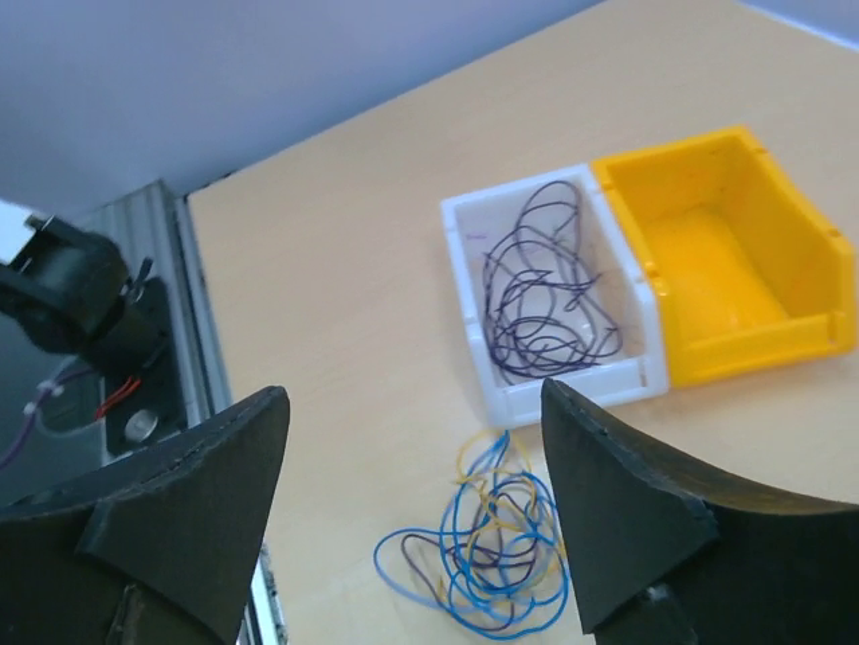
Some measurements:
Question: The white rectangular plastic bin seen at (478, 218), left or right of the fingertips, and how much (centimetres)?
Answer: Right by 4.4 centimetres

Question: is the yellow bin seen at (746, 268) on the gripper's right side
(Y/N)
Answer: Y

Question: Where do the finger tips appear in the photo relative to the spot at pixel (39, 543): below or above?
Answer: Above

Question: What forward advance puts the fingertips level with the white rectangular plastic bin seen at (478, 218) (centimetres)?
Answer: About 25.6 centimetres

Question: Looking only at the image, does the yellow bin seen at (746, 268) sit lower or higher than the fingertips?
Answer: Higher

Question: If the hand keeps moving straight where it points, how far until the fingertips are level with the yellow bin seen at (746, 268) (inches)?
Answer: About 8.6 inches

